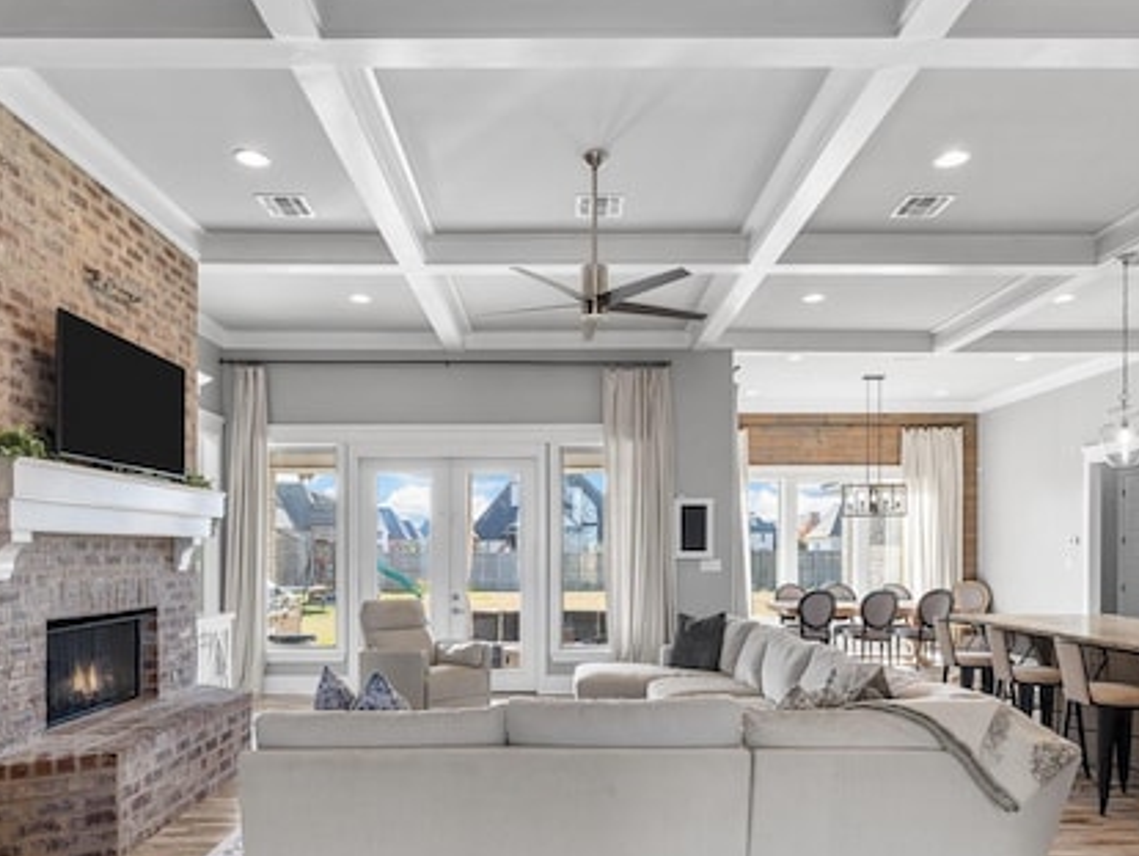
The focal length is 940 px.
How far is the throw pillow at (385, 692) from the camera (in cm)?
313.8
